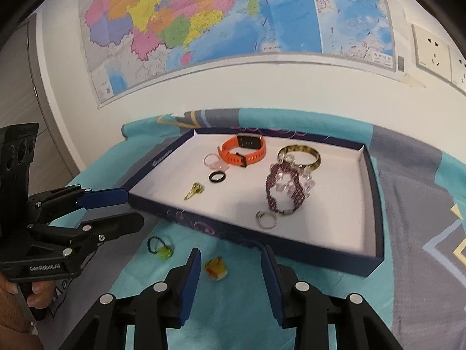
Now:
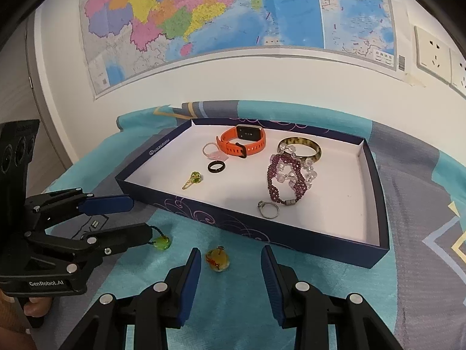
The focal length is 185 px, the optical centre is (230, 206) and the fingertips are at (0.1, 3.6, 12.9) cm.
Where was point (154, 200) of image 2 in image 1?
[157, 211]
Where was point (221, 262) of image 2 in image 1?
[219, 271]
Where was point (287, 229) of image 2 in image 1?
[281, 241]
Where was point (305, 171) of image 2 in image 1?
[304, 179]
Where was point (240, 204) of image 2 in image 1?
[239, 215]
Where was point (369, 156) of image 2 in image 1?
[369, 162]
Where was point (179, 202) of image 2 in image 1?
[181, 213]
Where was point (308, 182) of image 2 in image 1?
[306, 191]
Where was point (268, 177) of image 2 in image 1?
[267, 187]
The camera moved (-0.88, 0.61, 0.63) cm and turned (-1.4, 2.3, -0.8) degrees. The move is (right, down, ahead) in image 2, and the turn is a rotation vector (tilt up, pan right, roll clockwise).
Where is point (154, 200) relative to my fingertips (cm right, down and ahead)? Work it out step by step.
Same point in image 1: (157, 211)
Lens distortion: small
Corrected for the turn = (157, 211) rotated by (1.4, -2.3, 0.8) degrees = (148, 205)
Disparity in x = 148 − 154 = -6 px, too small to triangulate
Depth ≈ 18.9 cm
Right of the camera ≈ -8.2 cm
Down from the camera ≈ -0.6 cm
From the fingertips = (right, down, depth) − fingertips = (-8.2, -0.6, 18.9) − (0.1, 3.6, 12.9) = (-8.3, -4.2, 6.0) cm
Would the fingertips close on that exact spot? no
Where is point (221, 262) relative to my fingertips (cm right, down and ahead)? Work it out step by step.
Same point in image 1: (219, 271)
Lens distortion: too large to triangulate
Depth ≈ 13.6 cm
Right of the camera = (x − centre x) × depth ÷ focal length = (221 − 230) × 13.6 ÷ 185 = -0.7 cm
Down from the camera = (y − centre y) × depth ÷ focal length = (262 − 206) × 13.6 ÷ 185 = 4.1 cm
From the fingertips = (right, down, depth) − fingertips = (-0.7, 4.1, 13.6) − (0.1, 3.6, 12.9) = (-0.8, 0.5, 0.7) cm
Would the fingertips close on that exact spot? maybe
